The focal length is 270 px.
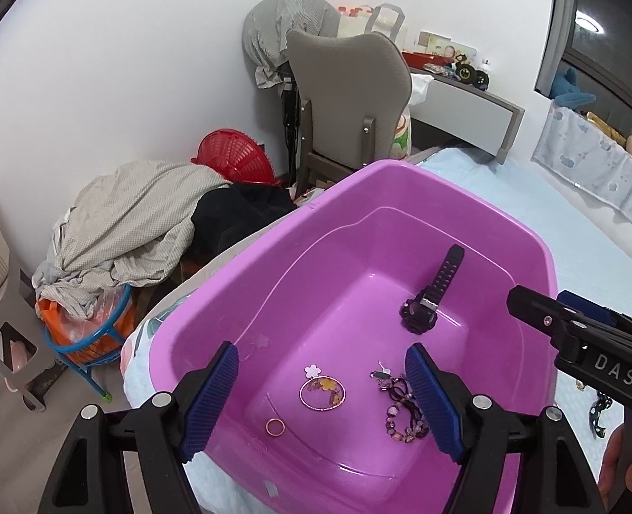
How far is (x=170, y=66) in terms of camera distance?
721mm

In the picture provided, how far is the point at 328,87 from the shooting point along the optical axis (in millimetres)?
737

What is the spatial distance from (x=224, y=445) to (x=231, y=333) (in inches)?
3.95

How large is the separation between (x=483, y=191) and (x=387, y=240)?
0.516m

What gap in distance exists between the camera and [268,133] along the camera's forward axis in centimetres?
126.6

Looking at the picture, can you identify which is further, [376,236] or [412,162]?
[412,162]

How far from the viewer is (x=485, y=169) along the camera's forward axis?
803 millimetres

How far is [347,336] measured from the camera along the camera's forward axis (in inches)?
13.80

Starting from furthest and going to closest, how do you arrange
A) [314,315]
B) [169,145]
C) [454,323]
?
[169,145], [454,323], [314,315]

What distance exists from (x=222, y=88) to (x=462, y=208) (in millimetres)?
1075

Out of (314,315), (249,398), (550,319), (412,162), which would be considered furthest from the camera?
(412,162)

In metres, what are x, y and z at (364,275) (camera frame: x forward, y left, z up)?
(0.422, -0.077, -0.028)

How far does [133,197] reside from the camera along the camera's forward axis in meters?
0.670

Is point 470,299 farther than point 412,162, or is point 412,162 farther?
point 412,162

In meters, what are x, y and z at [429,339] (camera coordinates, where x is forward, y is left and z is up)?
(0.353, -0.161, -0.116)

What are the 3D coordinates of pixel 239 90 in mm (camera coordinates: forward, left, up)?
(1003, 334, 733)

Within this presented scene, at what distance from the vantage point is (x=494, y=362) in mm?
234

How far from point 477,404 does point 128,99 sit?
1.127m

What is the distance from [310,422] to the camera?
26.8 centimetres

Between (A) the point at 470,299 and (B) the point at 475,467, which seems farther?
(A) the point at 470,299

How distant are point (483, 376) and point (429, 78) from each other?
80.6 centimetres

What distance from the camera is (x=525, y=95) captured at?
31.02 inches

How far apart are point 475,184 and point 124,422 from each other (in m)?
0.885
